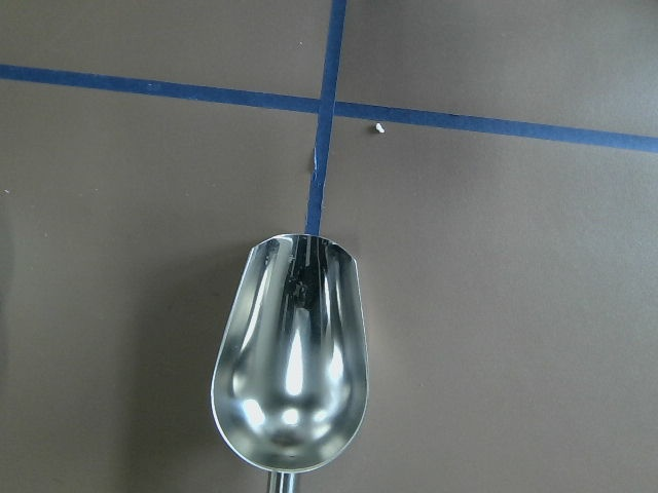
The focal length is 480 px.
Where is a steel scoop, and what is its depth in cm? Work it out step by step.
Location: (289, 392)
Opposite edges: (220, 349), (367, 379)
Apparent span = √((367 − 220)² + (379 − 349)²) = 150 px
Real span ≈ 9.6 cm
Depth = focal length × real span ÷ apparent span = 480 × 9.6 ÷ 150 = 30.7 cm
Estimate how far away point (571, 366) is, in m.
0.334
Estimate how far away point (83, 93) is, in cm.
32.9
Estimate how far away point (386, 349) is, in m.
0.333
